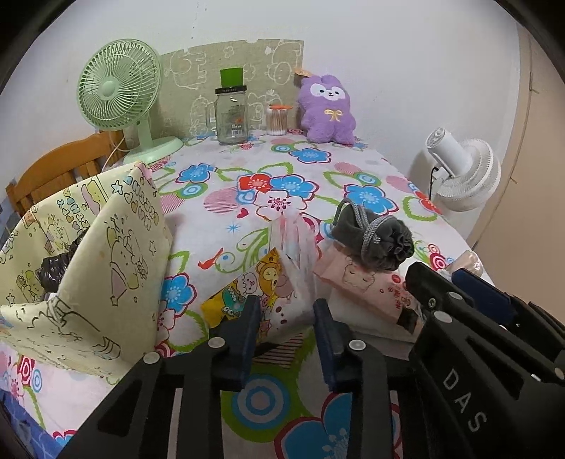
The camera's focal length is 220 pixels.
[request] From where the camera stands, is the surface at [338, 91] or the surface at [250, 206] closer? Return JSON.
[reply] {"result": "surface at [250, 206]"}
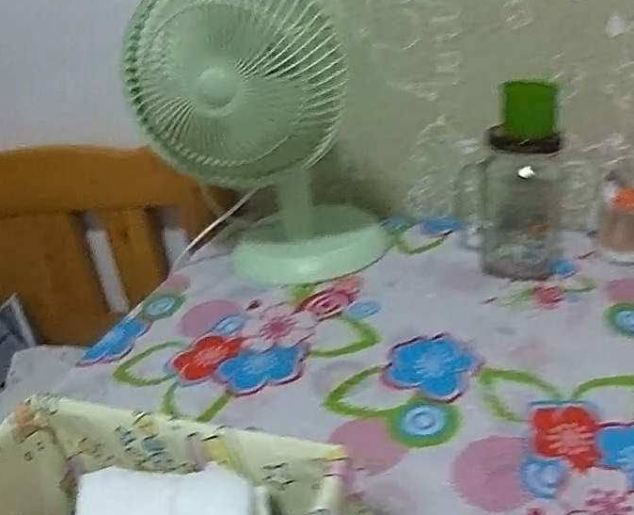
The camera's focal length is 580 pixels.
[request] From where the camera stands, is the surface at [54, 398] or the surface at [377, 283] closer? Return JSON.
[reply] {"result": "surface at [54, 398]"}
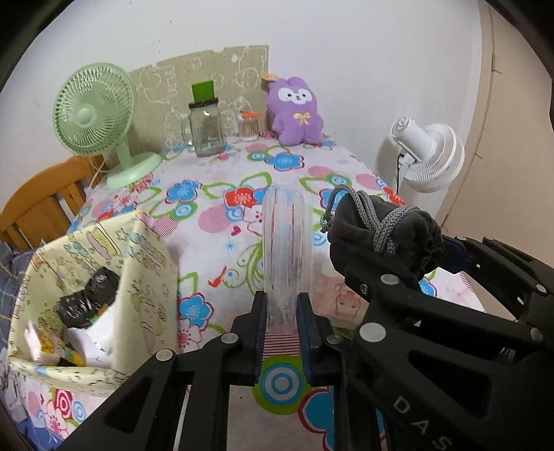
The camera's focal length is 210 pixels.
[request] From where the camera stands, is the surface at [217, 278] or the surface at [129, 115] closer? Return JSON.
[reply] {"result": "surface at [217, 278]"}
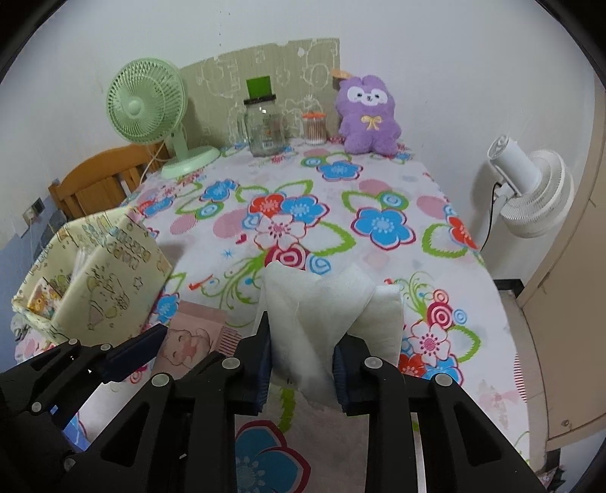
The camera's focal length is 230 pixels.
[request] From where the camera stands, is the surface at [294, 136] or the surface at [171, 297] closer? Return JSON.
[reply] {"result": "surface at [171, 297]"}
